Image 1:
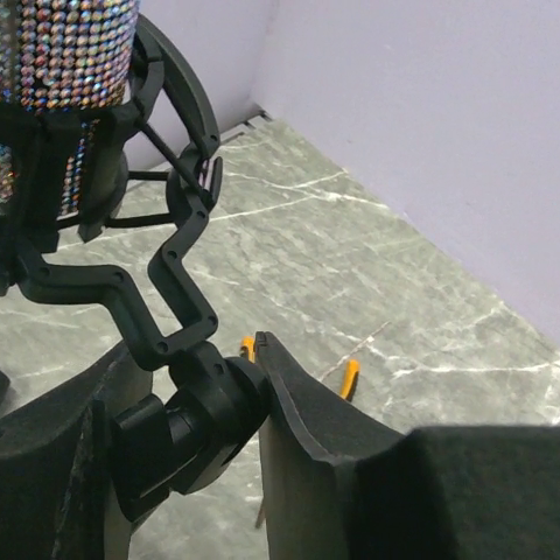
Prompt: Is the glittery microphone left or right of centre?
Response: left

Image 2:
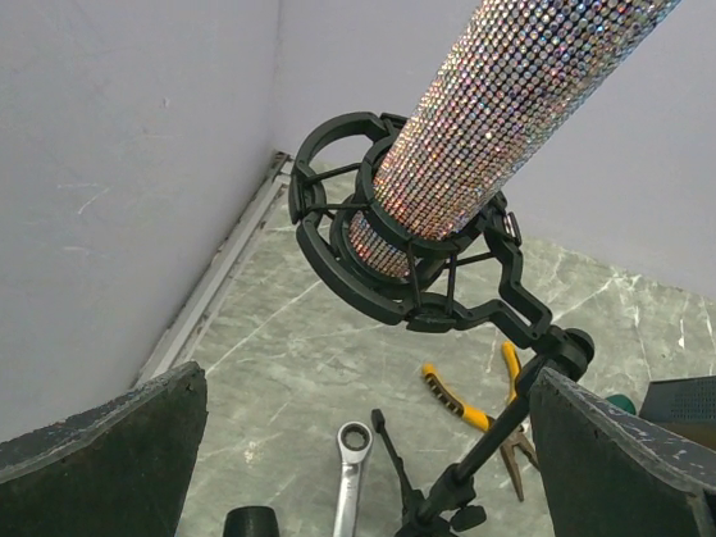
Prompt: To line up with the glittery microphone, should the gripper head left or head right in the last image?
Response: right

